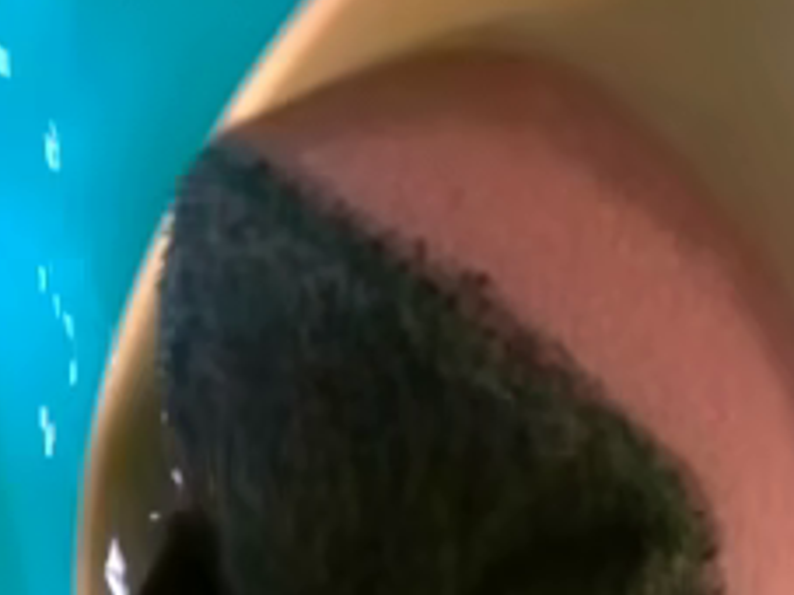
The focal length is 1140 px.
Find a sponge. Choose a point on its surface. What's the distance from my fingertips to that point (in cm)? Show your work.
Where the fingertips would meet: at (280, 539), depth ≈ 9.5 cm
Sponge: at (501, 418), depth ≈ 8.0 cm
Forward = object depth - fingertip depth = 8.0 - 9.5 = -1.5 cm
Right of the fingertips ≈ 1.6 cm
Down from the fingertips ≈ -1.4 cm
Distance = √(forward² + right² + down²) = √((-1.5)² + 1.6² + (-1.4)²) = 2.6 cm
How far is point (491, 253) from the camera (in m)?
0.081
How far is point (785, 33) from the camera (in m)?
0.083
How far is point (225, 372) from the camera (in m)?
0.084
